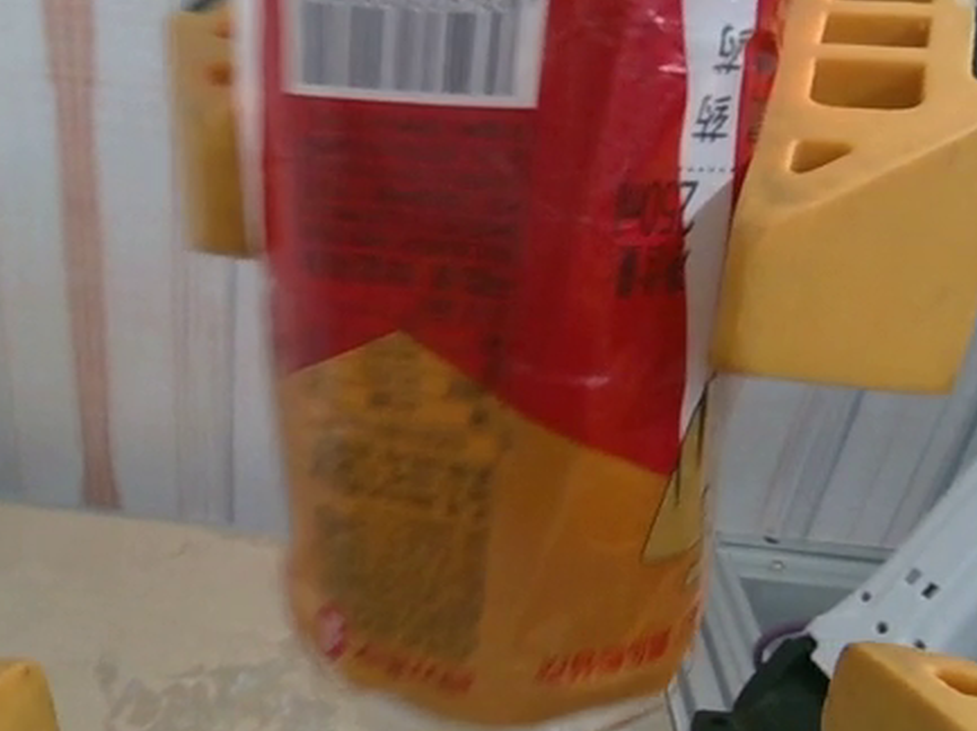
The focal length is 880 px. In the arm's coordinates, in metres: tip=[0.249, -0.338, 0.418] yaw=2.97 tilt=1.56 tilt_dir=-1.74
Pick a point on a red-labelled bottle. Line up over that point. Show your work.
Red-labelled bottle: pixel (479, 328)
Going straight down, the gripper lands at: (431, 687)
Gap right in the image ≈ 0.001 m
Gap up in the image ≈ 0.005 m
Image right, in the arm's axes = (cos(yaw), sin(yaw)) = (cos(2.97), sin(2.97)) = (-0.985, 0.171)
Image up, in the arm's axes = (-sin(yaw), cos(yaw)) = (-0.171, -0.985)
Move = gap right × image right + gap up × image up = 0.001 × (-0.985, 0.171) + 0.005 × (-0.171, -0.985) = (-0.002, -0.005) m
Goal = tip + move = (0.249, -0.338) + (-0.002, -0.005) = (0.247, -0.343) m
Distance to move = √((-0.002)² + (-0.005)²) = 0.005 m
Already lined up (within 0.02 m)? 0.005 < 0.02, so yes
